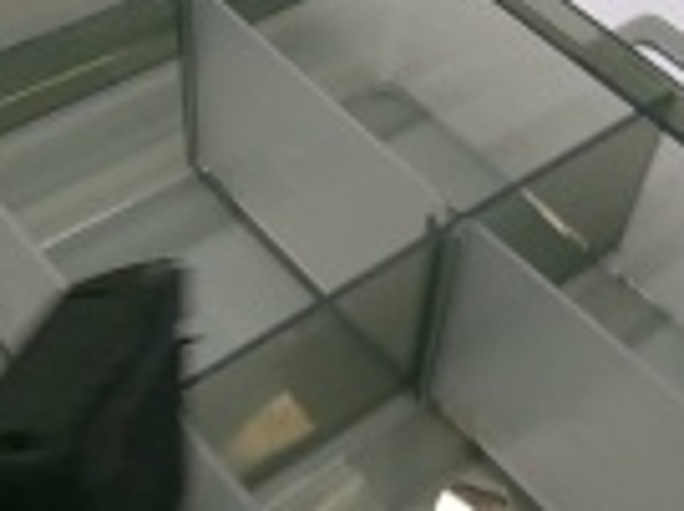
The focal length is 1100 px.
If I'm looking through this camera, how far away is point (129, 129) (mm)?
206 mm.
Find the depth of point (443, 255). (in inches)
5.9 in.
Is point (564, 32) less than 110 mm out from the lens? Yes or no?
No.
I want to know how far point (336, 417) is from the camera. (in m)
0.166 m.
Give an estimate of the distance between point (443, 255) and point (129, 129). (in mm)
80 mm.
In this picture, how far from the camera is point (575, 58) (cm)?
18.3 cm.
